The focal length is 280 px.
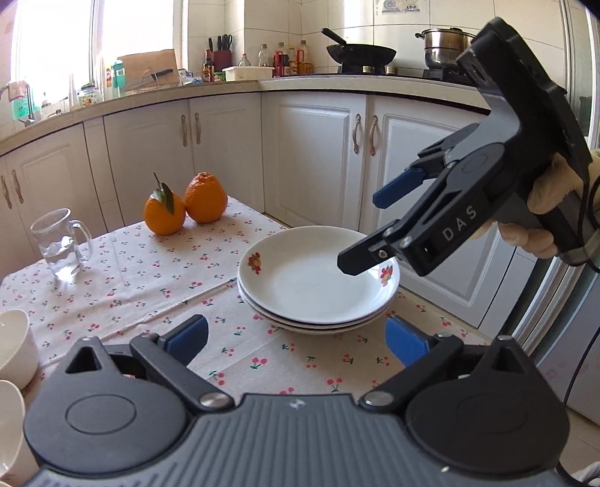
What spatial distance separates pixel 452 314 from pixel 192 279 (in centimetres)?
91.4

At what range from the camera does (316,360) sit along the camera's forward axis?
0.26 m

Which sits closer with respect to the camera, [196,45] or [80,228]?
[80,228]

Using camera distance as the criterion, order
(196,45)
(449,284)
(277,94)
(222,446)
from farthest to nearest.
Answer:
(196,45), (277,94), (449,284), (222,446)

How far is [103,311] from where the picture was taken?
301 millimetres

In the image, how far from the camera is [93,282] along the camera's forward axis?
13.76 inches

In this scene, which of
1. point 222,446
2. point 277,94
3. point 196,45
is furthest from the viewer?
point 196,45

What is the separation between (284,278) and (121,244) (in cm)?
32.0

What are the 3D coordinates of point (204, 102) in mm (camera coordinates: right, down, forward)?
(-418, -672, 1082)

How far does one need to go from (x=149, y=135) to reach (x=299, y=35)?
120.5cm

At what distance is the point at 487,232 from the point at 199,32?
1845mm

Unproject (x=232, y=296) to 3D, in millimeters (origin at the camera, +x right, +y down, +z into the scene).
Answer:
(-82, 55, 344)

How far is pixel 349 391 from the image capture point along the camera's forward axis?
0.23 m

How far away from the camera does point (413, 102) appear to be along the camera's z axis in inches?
28.47

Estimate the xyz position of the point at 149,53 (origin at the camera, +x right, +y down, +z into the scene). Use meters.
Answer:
(-0.839, -1.132, 1.125)

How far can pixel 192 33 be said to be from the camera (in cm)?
123.9

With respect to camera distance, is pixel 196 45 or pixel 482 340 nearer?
pixel 482 340

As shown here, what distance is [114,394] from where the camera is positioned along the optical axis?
0.05 m

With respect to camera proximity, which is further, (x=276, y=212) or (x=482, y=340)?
(x=276, y=212)

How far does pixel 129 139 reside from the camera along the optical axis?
93.8 cm

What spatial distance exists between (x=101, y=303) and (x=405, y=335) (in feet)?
1.23

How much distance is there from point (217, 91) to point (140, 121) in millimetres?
365

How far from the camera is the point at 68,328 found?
264 mm
